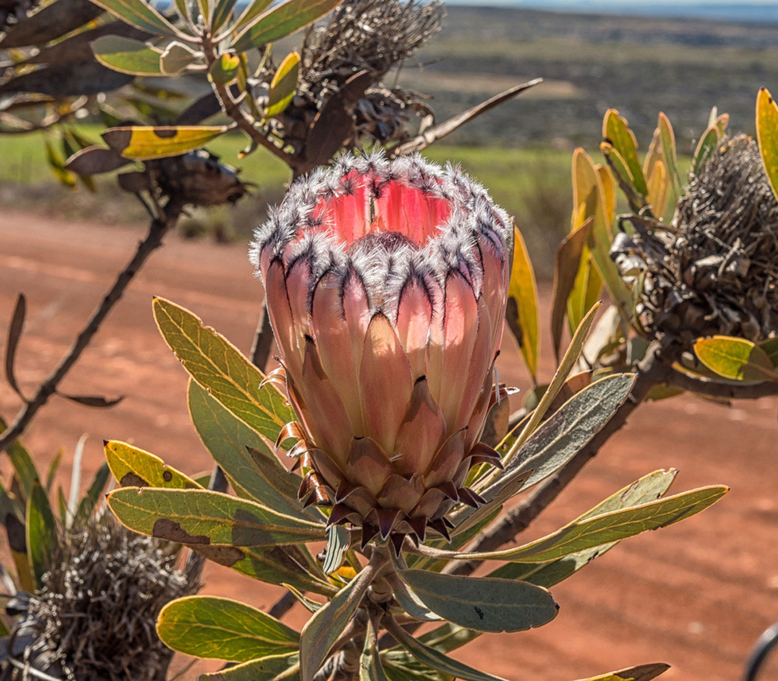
Work out how far the thick woody stem at (572,467) is from the camera's viewpoint. I need it in mm. Leave out the unit.
Answer:
470
Which of these two is further from the camera: the yellowing leaf at (522,303), the leaf with brown edge at (606,526)?
Answer:
yellowing leaf
